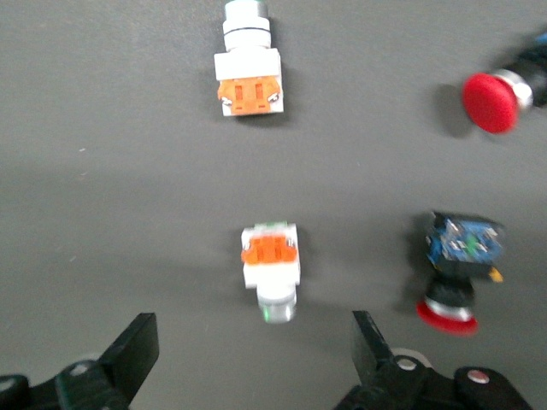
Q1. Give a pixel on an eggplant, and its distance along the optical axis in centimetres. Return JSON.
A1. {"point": null, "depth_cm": null}

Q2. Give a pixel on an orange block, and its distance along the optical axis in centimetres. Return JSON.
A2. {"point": [271, 272], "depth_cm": 21.7}

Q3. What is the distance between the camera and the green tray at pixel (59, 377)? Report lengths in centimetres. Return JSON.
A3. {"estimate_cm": null}

